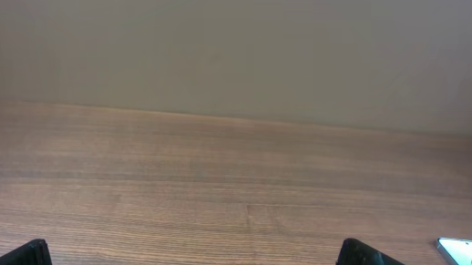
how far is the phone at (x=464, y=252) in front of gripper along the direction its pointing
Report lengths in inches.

7.0 inches

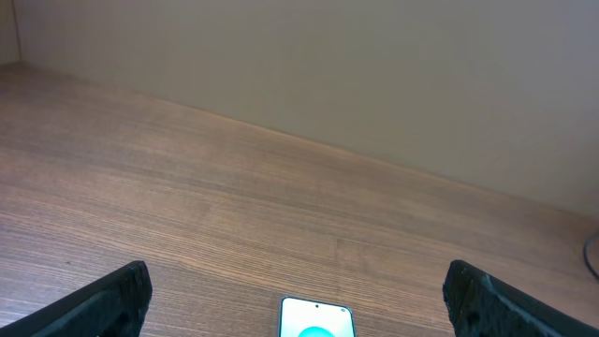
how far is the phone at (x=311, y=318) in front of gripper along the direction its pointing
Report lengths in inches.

4.5 inches

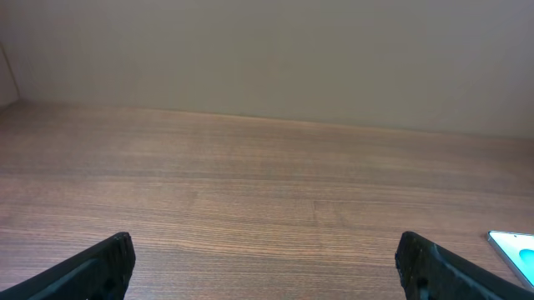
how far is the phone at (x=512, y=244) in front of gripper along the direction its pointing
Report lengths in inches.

7.0 inches

